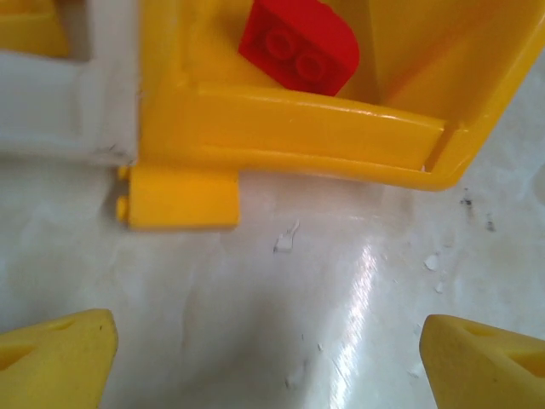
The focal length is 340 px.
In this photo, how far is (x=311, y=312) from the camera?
0.449ft

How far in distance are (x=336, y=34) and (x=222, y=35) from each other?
0.055 metres

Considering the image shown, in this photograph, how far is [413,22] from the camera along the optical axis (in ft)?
0.510

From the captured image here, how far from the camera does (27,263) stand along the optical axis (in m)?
0.115

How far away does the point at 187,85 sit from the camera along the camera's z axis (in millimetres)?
94

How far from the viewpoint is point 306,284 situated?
13.9cm

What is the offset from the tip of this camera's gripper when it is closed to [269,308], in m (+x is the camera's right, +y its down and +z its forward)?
(0.000, 0.006, 0.039)

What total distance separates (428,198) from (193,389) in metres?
0.136

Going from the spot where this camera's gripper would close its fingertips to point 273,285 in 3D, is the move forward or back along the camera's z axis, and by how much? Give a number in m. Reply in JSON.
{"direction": "forward", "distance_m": 0.042}

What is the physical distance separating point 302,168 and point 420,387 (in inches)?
4.21

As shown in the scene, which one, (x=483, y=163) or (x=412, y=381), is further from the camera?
(x=483, y=163)

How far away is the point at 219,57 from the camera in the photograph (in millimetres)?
152

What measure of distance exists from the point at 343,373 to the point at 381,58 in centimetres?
15.3

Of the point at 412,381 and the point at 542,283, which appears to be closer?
the point at 412,381

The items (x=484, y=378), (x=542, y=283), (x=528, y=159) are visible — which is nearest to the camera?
(x=484, y=378)

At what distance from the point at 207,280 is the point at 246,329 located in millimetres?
24

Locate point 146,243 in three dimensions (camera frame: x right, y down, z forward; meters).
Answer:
(-0.046, 0.014, 0.127)

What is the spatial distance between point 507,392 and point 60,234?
0.445 ft

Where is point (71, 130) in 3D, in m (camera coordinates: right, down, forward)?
(-0.055, -0.021, 0.093)

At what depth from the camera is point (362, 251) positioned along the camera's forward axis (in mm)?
150

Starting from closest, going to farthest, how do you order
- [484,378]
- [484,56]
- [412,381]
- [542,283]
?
[484,378], [484,56], [412,381], [542,283]

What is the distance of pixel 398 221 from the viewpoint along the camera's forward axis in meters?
0.158

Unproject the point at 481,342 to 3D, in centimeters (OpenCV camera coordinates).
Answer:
(4.8, 3.0, 7.3)

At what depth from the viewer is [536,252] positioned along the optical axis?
176 millimetres

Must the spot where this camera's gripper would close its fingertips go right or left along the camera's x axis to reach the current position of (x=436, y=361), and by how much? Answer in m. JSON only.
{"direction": "right", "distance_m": 0.044}

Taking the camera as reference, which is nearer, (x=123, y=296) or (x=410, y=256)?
(x=123, y=296)

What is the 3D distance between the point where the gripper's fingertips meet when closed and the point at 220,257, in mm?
46
